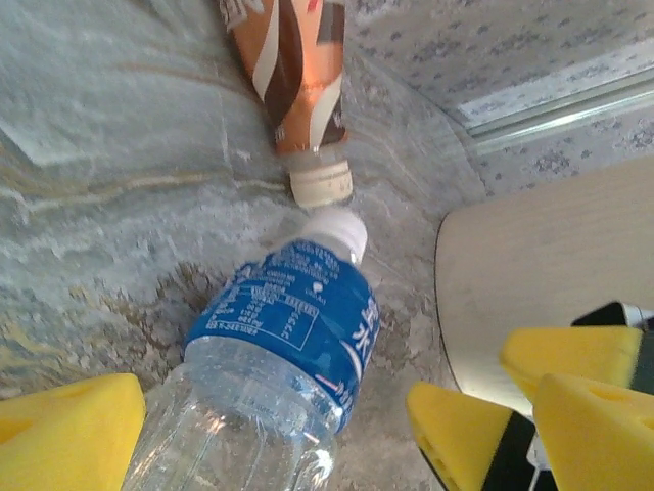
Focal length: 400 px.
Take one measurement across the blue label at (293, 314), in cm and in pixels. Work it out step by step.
Physical span ~ 5.3 cm
Endpoints: (231, 280), (369, 357)
Span in the image = sqrt((369 - 231)**2 + (357 - 280)**2) = 158 px
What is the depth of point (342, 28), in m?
0.192
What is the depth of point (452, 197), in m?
0.472
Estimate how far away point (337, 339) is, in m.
0.123
